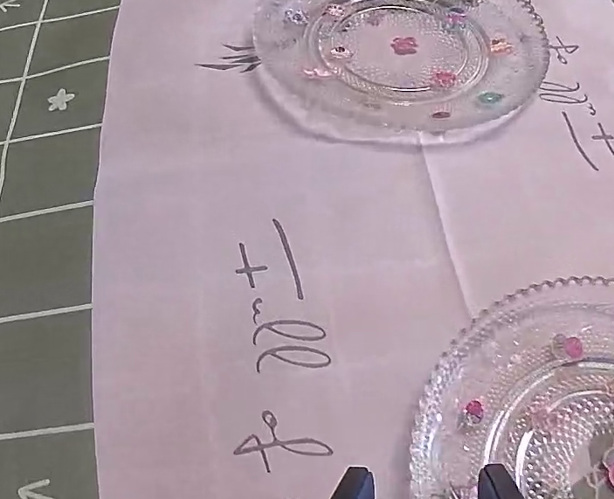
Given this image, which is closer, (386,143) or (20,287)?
(20,287)

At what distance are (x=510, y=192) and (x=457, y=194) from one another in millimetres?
24

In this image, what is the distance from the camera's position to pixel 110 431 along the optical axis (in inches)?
8.54

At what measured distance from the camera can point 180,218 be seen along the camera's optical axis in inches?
10.44

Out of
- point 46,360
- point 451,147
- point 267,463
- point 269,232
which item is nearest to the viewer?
point 267,463

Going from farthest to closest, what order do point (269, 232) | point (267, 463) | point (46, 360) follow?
point (269, 232) > point (46, 360) > point (267, 463)

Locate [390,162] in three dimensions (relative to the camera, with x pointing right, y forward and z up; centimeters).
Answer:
(3.6, 28.1, 3.8)

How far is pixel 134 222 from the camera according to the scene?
264 millimetres

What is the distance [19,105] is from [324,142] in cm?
15.9

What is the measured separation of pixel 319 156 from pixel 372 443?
0.127 m

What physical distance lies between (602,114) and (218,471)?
24.7 cm

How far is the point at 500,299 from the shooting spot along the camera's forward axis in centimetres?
24.4

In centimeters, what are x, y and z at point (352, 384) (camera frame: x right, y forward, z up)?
(1.6, 22.6, -4.7)

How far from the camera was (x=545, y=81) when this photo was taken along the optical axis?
314mm

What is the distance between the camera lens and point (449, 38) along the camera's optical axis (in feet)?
1.079

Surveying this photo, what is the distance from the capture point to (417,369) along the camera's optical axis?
229 mm

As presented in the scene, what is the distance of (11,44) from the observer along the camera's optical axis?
333 mm

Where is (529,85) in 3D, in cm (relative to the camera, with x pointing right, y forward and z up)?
(10.9, 31.0, 8.6)

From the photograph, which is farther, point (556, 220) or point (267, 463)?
point (556, 220)

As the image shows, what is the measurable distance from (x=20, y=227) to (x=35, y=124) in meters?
0.061

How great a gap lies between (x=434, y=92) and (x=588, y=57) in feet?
0.328

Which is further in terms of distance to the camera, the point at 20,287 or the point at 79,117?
the point at 79,117

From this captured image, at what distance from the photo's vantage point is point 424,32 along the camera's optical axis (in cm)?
33.1
